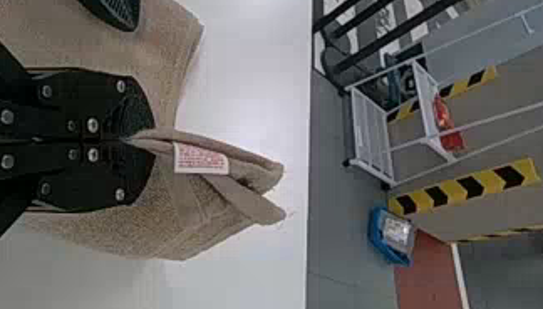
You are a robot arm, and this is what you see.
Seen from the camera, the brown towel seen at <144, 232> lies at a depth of 0.3 meters.
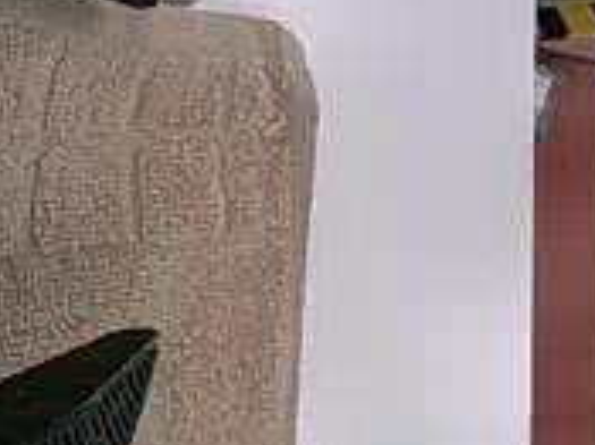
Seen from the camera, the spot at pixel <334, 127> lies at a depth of 0.3 meters.
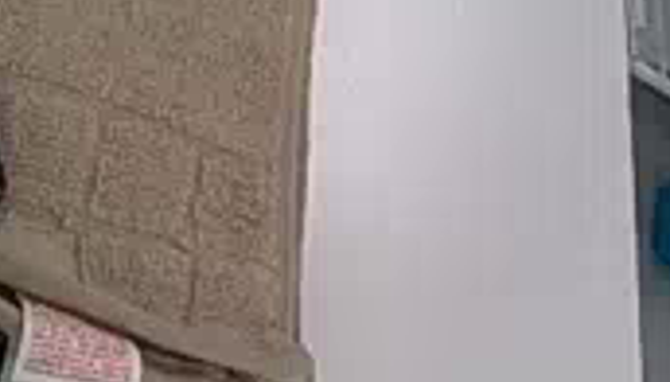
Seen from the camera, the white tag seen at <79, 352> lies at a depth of 0.2 meters.
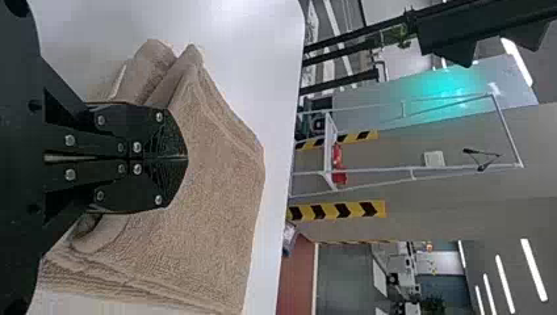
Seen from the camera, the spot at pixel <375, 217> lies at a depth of 2.1 meters.
